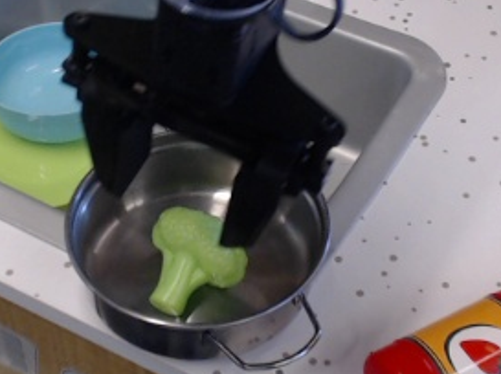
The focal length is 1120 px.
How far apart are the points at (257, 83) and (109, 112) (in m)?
0.052
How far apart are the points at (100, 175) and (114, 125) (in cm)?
3.0
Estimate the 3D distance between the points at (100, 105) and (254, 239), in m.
0.072
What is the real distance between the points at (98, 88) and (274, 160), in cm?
6.5
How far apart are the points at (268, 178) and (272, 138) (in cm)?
1.4
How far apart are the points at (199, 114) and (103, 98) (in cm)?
3.3
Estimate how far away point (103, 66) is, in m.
0.380
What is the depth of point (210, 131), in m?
0.377
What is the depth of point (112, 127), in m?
0.383
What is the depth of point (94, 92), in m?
0.377
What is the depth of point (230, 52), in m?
0.339
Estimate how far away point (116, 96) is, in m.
0.381
